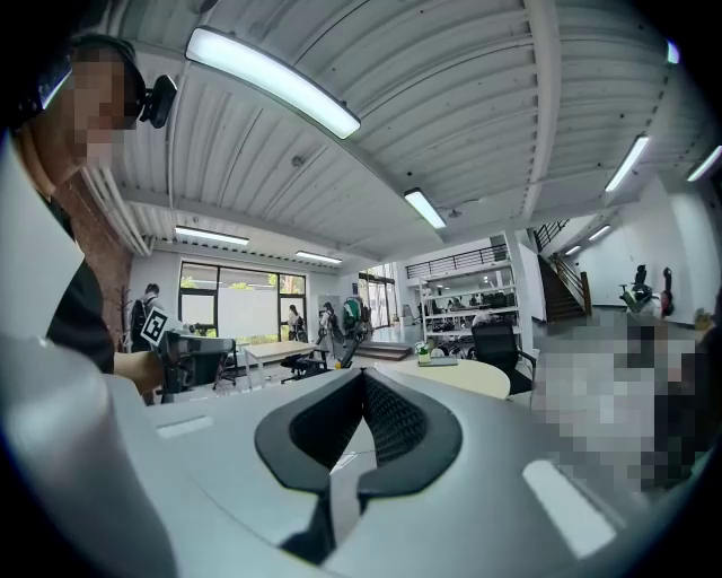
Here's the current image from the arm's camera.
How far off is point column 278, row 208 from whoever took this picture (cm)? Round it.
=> Looks like 235 centimeters.
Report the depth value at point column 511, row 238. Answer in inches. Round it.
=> Looks like 111 inches.
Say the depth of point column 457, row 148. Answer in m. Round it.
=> That's 1.42 meters.
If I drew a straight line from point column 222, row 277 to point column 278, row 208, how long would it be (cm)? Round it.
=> Close to 283 centimeters.
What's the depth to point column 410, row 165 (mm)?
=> Roughly 1739 millimeters from the viewpoint.
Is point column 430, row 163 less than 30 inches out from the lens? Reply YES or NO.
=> NO.
